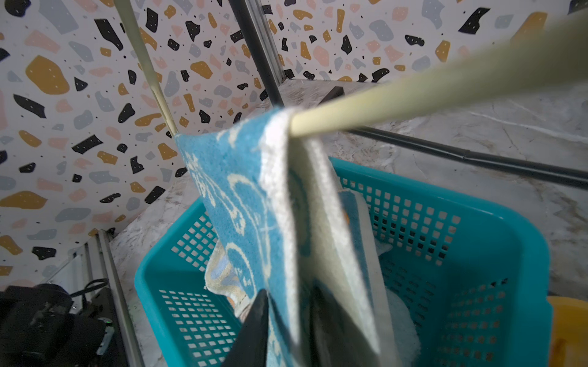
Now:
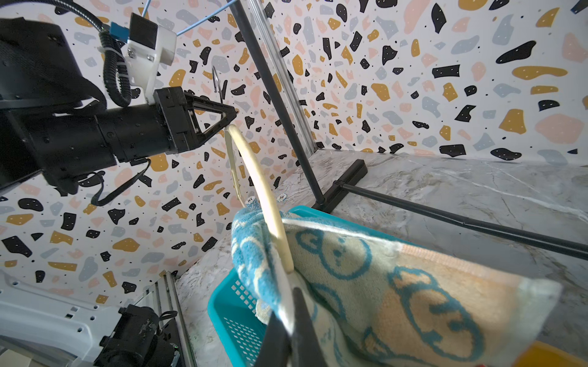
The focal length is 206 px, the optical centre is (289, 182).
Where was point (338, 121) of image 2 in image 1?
[312, 38]
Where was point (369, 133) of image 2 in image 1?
[349, 54]
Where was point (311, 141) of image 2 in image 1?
[278, 68]
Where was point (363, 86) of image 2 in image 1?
out of view
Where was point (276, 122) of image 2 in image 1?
[232, 36]
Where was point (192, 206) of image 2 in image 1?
[122, 148]
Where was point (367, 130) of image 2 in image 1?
[348, 51]
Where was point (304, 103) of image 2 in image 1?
[269, 10]
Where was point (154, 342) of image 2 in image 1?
[68, 325]
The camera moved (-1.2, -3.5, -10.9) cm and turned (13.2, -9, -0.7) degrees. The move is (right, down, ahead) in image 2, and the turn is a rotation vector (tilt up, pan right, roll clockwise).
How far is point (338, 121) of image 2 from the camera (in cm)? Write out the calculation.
Match in image 1: (312, 38)
Lens distortion: small, but non-square pixels can throw off triangulation
Depth ≈ 78.0 cm
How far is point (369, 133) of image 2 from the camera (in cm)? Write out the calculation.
Match in image 1: (349, 54)
Lens distortion: small, but non-square pixels can throw off triangulation
Depth ≈ 71.1 cm
